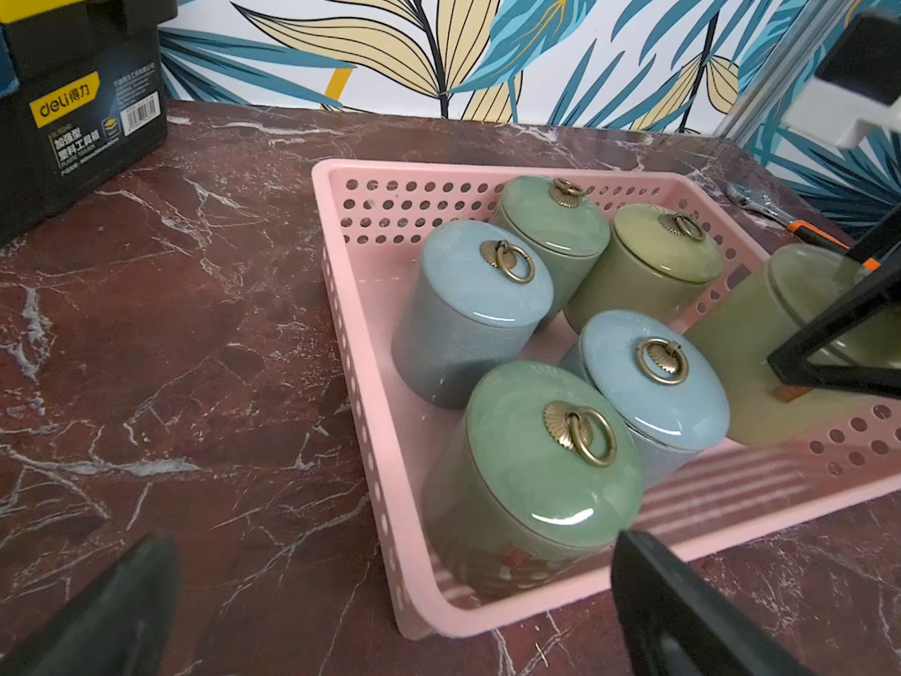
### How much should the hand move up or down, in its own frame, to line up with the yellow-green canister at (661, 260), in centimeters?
3.4 centimeters down

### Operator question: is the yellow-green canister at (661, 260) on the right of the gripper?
yes

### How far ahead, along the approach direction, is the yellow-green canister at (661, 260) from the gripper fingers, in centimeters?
22.0 centimeters

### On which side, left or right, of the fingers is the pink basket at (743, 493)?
right

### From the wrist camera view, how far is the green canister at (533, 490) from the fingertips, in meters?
0.103 meters

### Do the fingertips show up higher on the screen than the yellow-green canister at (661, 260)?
no

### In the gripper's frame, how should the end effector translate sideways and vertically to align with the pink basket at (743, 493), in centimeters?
23.4 centimeters right / 16.4 centimeters down

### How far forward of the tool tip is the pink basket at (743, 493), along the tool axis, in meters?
0.154 meters

